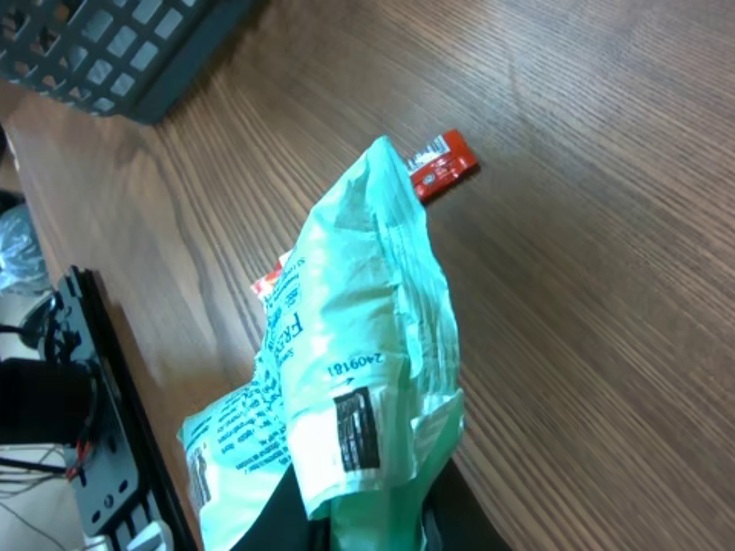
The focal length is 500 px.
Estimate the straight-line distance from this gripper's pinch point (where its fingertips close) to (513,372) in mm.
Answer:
181

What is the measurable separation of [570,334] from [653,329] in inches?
1.46

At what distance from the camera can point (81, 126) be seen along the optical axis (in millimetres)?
595

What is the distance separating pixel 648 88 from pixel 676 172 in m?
0.052

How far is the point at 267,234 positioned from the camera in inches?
15.00

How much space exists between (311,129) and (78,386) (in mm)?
264

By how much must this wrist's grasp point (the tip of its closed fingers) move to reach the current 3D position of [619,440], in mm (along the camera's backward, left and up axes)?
(-131, -114, -41)

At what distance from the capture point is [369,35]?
1.241 ft

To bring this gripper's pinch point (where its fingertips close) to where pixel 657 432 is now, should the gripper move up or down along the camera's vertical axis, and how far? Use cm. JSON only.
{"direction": "down", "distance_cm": 3.6}

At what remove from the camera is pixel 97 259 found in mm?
501

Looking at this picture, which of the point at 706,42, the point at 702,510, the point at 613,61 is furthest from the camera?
the point at 613,61

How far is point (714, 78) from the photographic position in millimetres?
244

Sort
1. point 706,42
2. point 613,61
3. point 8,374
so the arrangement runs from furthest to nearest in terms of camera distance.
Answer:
point 8,374
point 613,61
point 706,42

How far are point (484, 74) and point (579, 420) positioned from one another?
21.5 centimetres

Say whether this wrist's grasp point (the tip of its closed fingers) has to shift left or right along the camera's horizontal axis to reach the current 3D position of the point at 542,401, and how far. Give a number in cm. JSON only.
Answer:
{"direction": "right", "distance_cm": 8.6}

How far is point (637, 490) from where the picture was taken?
0.711 ft

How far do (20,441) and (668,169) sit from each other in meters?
0.424

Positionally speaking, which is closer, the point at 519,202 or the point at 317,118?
the point at 519,202

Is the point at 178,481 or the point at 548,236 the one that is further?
the point at 178,481

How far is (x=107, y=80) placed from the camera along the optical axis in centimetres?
44.6

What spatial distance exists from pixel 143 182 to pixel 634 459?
46.9 cm

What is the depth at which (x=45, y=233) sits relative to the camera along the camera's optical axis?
576mm

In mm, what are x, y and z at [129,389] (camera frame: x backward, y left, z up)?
(-411, 196, -94)

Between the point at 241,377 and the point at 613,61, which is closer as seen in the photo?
the point at 613,61

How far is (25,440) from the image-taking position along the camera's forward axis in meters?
0.336

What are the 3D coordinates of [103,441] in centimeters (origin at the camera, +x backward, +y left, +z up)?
(-37.9, 20.0, -12.6)

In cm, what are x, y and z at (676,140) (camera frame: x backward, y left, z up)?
(-24.6, -15.6, 6.9)
